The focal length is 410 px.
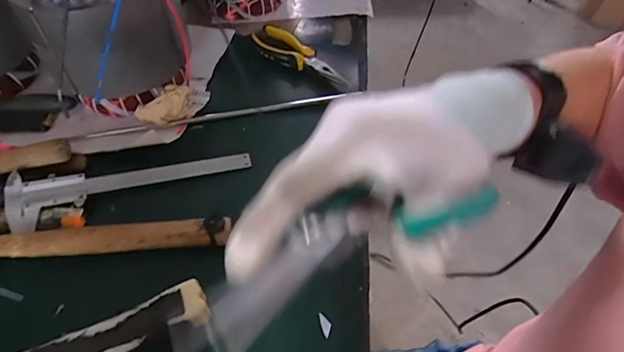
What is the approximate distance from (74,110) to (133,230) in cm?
20.0

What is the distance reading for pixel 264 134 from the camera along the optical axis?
46.3 centimetres

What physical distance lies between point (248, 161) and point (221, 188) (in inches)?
1.57

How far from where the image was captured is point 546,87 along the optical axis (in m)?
0.26

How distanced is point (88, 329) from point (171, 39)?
0.946ft

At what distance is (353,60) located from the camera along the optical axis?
555 mm

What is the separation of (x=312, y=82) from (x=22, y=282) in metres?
0.37

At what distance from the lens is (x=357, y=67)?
54.7 centimetres

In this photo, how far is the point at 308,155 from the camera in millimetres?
184

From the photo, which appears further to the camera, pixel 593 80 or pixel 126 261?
pixel 126 261

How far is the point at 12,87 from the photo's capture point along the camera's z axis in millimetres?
485

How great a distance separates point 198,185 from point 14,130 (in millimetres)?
220

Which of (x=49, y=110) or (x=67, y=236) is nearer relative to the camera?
(x=67, y=236)

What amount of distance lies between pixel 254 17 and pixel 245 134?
24.0 cm

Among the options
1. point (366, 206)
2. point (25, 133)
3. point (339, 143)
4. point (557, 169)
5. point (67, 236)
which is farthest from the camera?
point (25, 133)

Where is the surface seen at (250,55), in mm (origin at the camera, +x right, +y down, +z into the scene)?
(-83, -161, 548)

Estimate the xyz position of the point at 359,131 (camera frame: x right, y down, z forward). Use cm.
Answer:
(2.2, -2.1, 19.0)

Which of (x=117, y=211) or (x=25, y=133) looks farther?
(x=25, y=133)

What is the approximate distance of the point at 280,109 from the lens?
476 mm

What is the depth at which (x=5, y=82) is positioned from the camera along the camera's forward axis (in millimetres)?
480

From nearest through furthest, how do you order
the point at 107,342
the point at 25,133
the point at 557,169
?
the point at 557,169 → the point at 107,342 → the point at 25,133

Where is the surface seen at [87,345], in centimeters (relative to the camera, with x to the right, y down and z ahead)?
(-16.5, 12.5, 30.3)

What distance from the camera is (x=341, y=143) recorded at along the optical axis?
0.18 metres
